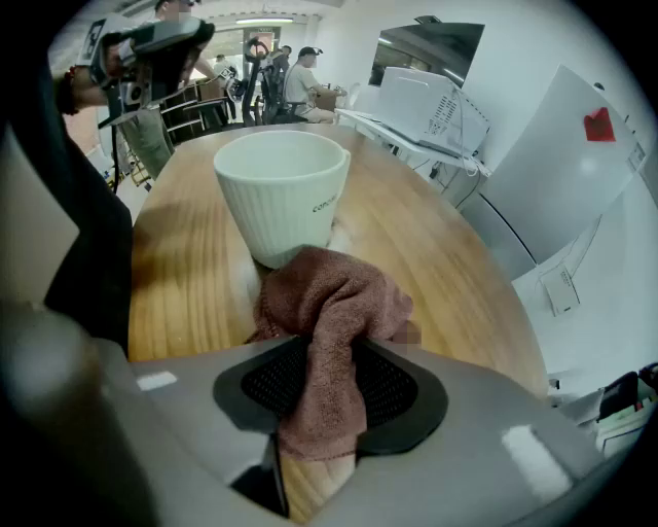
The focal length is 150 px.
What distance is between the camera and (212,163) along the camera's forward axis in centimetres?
23.0

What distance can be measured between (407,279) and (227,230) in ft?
0.702

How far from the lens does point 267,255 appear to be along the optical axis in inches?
4.84

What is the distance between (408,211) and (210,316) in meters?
0.294

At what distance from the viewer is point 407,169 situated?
1.104 ft

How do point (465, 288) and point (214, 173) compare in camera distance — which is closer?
point (465, 288)

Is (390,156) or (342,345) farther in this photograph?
(390,156)

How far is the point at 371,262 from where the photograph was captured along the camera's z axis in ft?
0.550

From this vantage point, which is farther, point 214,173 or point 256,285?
point 214,173

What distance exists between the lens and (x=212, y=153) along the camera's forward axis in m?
0.251

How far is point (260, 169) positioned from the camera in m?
0.116

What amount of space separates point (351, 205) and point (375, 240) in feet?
0.221

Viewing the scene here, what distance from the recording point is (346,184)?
0.243 metres

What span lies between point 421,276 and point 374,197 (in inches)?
5.70

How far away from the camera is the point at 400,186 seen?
0.276 meters

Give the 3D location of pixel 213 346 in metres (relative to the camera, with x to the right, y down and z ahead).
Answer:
(-0.095, 0.070, 0.098)

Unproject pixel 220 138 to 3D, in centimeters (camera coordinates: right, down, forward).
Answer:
(-30.3, -33.3, 30.3)

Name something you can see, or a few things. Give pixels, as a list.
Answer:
- reddish-brown cloth (330,300)
- white ribbed mug (280,189)
